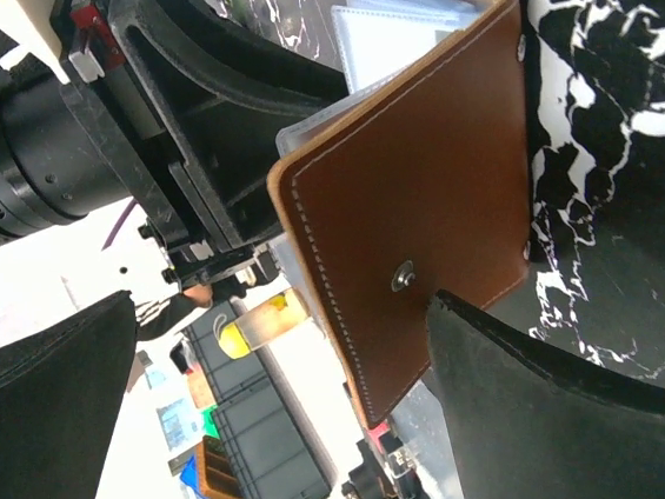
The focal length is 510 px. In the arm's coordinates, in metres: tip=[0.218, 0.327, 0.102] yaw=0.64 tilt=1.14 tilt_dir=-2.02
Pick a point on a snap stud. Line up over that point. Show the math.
Snap stud: pixel (404, 277)
Going straight down, the gripper lands at: (516, 170)
Offset right in the image ≈ 0.013 m (measured in the arm's xy plane; from this camera angle, the point appears left of the landing spot)
Offset up in the image ≈ 0.016 m (measured in the arm's xy plane; from this camera angle, the point appears below the landing spot)
Image right, in the arm's axes = (cos(yaw), sin(yaw)) = (cos(0.64), sin(0.64)) = (0.802, 0.597)
Image up, in the arm's axes = (-sin(yaw), cos(yaw)) = (-0.597, 0.802)
Move = offset right × image right + offset up × image up = 0.013 × (0.802, 0.597) + 0.016 × (-0.597, 0.802) = (0.001, 0.021) m
Goal = tip + move = (0.218, 0.327) + (0.001, 0.021) = (0.219, 0.348) m
Length of the move = √(0.001² + 0.021²) = 0.021 m
Already lined up (within 0.02 m)? 0.021 ≥ 0.02, so no
